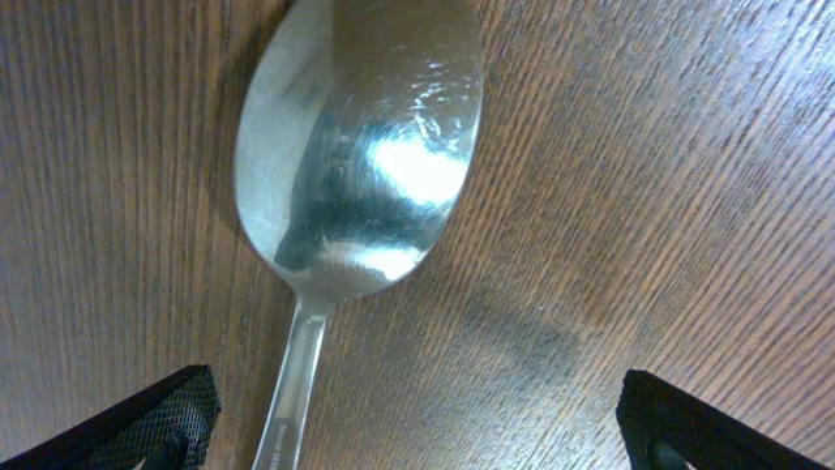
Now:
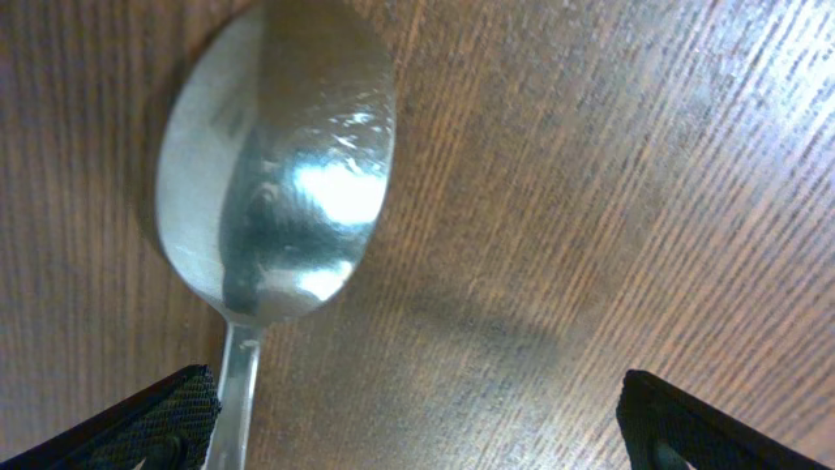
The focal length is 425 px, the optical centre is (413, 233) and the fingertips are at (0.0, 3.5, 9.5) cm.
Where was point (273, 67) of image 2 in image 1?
[357, 30]
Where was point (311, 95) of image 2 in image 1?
[394, 59]
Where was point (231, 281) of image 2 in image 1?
[306, 253]
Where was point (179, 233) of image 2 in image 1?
[256, 202]
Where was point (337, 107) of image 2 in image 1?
[422, 72]
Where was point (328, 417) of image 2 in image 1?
[385, 395]
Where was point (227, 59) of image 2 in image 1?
[312, 17]
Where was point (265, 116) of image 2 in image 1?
[347, 83]
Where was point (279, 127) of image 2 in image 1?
[363, 92]
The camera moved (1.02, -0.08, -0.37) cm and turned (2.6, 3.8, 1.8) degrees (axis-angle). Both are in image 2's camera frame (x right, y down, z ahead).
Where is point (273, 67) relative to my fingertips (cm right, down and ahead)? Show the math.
In image 1: (357, 30)
Lens distortion: small
Corrected for the turn = (357, 30) rotated by (-2.6, -3.8, -1.8) degrees = (323, 53)
Parallax in x = 323 - 273 = 50 px
Pixels from centre = 323 - 413 = -90 px
Depth = (focal length * move right - pixels from centre * move ahead) / parallax = (425 * 1.02 - (-90) * (-0.37)) / 50 = (433.5 - 33.3) / 50 = 400.2 / 50 = 8.0 cm
Right of the camera = (x - centre x) * depth / focal length = (273 - 413) * 8.0 / 425 = -2.6 cm
Down from the camera = (y - centre y) * depth / focal length = (67 - 233) * 8.0 / 425 = -3.1 cm
From the fingertips = (right, down, depth) - fingertips = (-2.6, -3.1, 8.0) - (0.0, 3.5, 9.5) = (-2.6, -6.6, -1.5) cm
Would the fingertips close on that exact spot? no
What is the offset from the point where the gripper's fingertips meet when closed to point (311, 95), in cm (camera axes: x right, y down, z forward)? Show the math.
In image 1: (394, 59)
Lens distortion: small
Corrected for the turn = (394, 59) rotated by (-2.6, -3.8, -1.8) degrees = (361, 81)
Parallax in x = 361 - 311 = 50 px
Pixels from centre = 361 - 413 = -52 px
Depth = (focal length * move right - pixels from centre * move ahead) / parallax = (425 * 1.02 - (-52) * (-0.37)) / 50 = (433.5 - 19.24) / 50 = 414.26 / 50 = 8.3 cm
Right of the camera = (x - centre x) * depth / focal length = (311 - 413) * 8.3 / 425 = -2.0 cm
Down from the camera = (y - centre y) * depth / focal length = (95 - 233) * 8.3 / 425 = -2.7 cm
From the fingertips = (right, down, depth) - fingertips = (-2.0, -2.7, 8.3) - (0.0, 3.5, 9.5) = (-2.0, -6.2, -1.2) cm
Would the fingertips close on that exact spot? no
